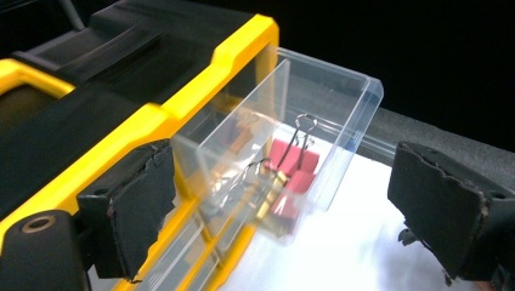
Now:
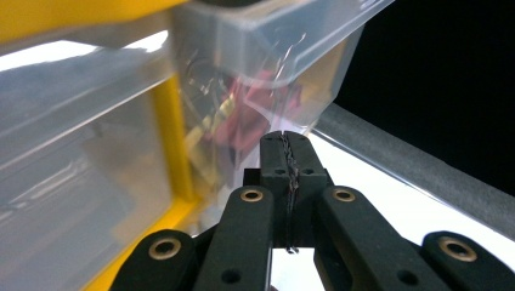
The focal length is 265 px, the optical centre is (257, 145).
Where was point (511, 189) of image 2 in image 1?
[504, 143]
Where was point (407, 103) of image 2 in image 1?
[394, 78]
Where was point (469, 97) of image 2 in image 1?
[449, 64]
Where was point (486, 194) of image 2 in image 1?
[482, 151]
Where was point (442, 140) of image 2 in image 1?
[432, 106]
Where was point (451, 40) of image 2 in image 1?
[422, 15]
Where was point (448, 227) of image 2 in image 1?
hidden
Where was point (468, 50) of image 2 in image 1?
[439, 21]
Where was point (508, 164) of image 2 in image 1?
[496, 120]
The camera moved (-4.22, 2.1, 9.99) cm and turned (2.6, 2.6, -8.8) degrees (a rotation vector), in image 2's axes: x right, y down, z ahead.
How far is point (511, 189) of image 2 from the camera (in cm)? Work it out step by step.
Match in image 1: (504, 143)
Lens distortion: small
With the camera's turn undone = (504, 143) rotated by (-2.6, -2.6, 8.8) degrees = (480, 190)
Parallax in x = 480 − 511 = -31 px
Pixels from centre = 480 − 257 = 223 px
Depth = (focal length × move right − pixels from centre × move ahead) ÷ parallax = (265 × (-4.22) − 223 × 9.99) ÷ (-31) = (-1118.3 − 2227.77) ÷ (-31) = -3346.07 ÷ (-31) = 107.9 cm
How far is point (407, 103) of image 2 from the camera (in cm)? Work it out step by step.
Match in image 1: (394, 78)
Lens distortion: small
With the camera's turn undone = (394, 78) rotated by (-2.6, -2.6, 8.8) degrees = (385, 112)
Parallax in x = 385 − 407 = -22 px
Pixels from centre = 385 − 257 = 128 px
Depth = (focal length × move right − pixels from centre × move ahead) ÷ parallax = (265 × (-4.22) − 128 × 9.99) ÷ (-22) = (-1118.3 − 1278.72) ÷ (-22) = -2397.02 ÷ (-22) = 109.0 cm
